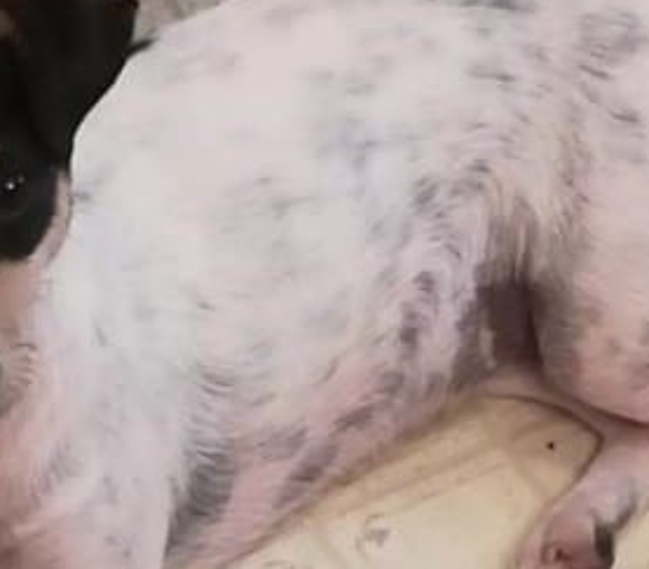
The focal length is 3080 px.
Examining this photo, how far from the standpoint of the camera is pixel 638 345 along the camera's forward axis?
2221mm

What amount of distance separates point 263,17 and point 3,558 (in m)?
0.44

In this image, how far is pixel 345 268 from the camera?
217 cm

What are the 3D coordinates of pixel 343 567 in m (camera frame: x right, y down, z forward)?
(0.01, 0.21, 2.25)

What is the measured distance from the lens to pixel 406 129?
2.18 metres

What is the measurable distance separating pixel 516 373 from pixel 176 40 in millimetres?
371

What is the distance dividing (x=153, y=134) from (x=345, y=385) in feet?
0.75

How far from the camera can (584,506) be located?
2.24 metres

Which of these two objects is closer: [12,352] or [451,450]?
[12,352]

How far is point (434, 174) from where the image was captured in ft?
7.19

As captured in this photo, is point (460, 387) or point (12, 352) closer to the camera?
point (12, 352)

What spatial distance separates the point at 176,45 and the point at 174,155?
101 millimetres

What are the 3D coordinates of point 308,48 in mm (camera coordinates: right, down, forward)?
(-12, -168, 2192)

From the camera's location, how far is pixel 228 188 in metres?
2.15

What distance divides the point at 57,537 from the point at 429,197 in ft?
1.22

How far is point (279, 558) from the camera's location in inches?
88.7

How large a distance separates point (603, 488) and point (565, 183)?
23cm

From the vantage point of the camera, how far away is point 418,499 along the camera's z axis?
7.53 ft

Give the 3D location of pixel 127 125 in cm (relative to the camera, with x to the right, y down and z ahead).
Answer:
(-14, -11, 216)

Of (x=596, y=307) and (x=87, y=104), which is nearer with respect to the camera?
(x=87, y=104)

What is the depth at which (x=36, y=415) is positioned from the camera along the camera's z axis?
2.00 metres
